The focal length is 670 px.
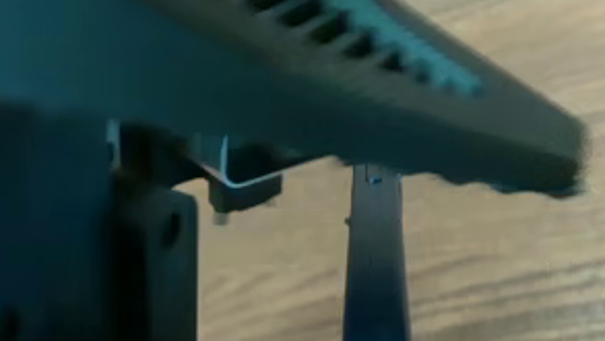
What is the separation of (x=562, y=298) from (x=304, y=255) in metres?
0.163

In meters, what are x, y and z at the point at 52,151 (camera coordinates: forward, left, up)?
(0.115, 0.040, 0.003)

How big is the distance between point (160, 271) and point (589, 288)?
0.190 m

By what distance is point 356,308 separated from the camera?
0.098 m

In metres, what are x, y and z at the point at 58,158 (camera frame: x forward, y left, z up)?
(0.117, 0.039, 0.002)

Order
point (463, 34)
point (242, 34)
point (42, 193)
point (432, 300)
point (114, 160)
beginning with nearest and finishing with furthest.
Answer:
point (242, 34) < point (42, 193) < point (114, 160) < point (432, 300) < point (463, 34)

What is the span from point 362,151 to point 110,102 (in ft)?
0.087

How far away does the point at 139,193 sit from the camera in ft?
0.458

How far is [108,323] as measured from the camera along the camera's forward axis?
0.145 metres

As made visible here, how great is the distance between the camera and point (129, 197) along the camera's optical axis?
0.139 metres

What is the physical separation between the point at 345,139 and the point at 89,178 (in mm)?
68

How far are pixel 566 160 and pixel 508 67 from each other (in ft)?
1.192

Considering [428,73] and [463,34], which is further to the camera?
[463,34]

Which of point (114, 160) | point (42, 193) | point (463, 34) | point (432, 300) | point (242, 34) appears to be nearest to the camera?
point (242, 34)

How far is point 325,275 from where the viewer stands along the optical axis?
0.364 meters

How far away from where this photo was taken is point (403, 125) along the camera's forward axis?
73 mm

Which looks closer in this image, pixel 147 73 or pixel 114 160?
pixel 147 73

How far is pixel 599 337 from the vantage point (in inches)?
9.58

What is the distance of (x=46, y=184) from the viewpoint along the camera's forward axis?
0.116 meters

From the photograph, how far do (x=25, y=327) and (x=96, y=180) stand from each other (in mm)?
28

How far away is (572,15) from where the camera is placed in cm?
42.3

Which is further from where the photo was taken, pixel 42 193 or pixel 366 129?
pixel 42 193

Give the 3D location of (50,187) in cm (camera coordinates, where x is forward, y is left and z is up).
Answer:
(11.7, 4.1, -0.3)
